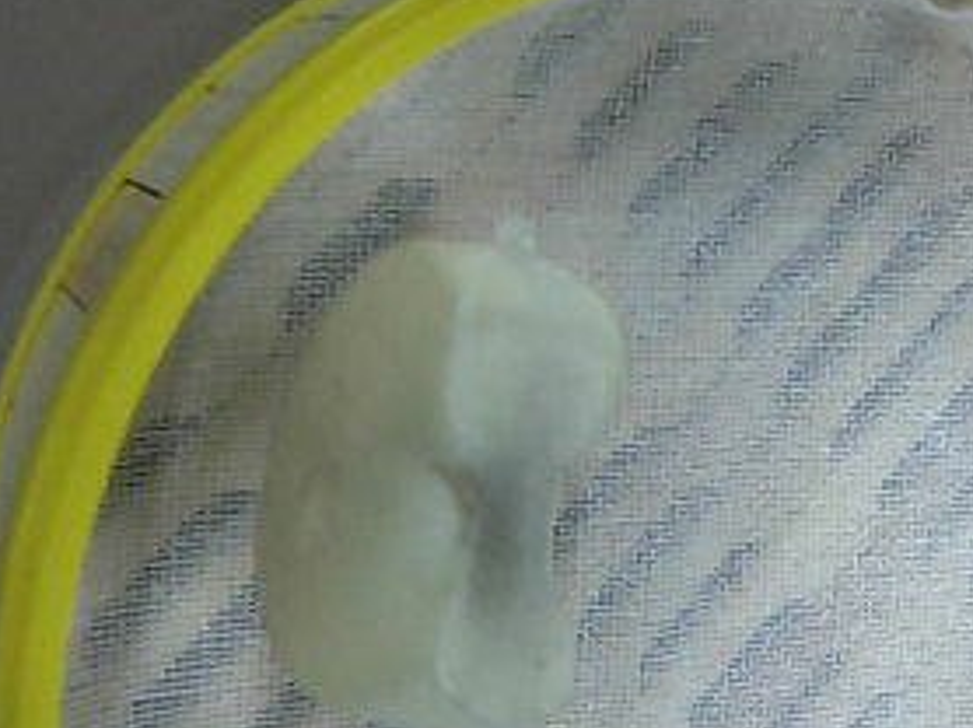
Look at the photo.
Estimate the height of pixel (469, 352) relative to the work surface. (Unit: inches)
about 1.3 inches
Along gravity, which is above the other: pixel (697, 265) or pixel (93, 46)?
pixel (697, 265)
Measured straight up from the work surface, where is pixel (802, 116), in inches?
about 1.2 inches
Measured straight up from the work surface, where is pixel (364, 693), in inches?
about 1.2 inches
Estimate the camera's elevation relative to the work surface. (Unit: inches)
about 10.3 inches
